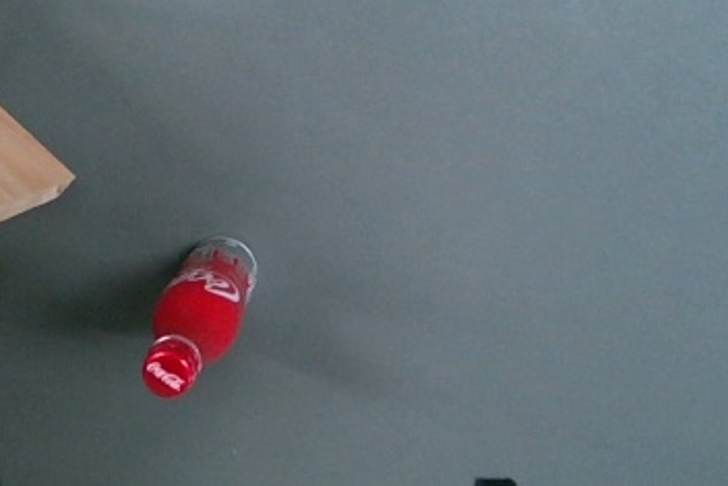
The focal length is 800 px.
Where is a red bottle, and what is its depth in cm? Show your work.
Position in the image: (199, 309)
Opposite edges: (157, 304), (236, 331)
Size in the image = √((236 - 157)² + (331 - 304)²) = 83 px
Actual size ≈ 4.9 cm
Distance from the camera = focal length · actual size / size in the image = 800 · 4.9 / 83 = 47.2 cm
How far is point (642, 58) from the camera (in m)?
0.545
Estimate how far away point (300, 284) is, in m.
0.597
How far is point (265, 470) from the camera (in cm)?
63.5
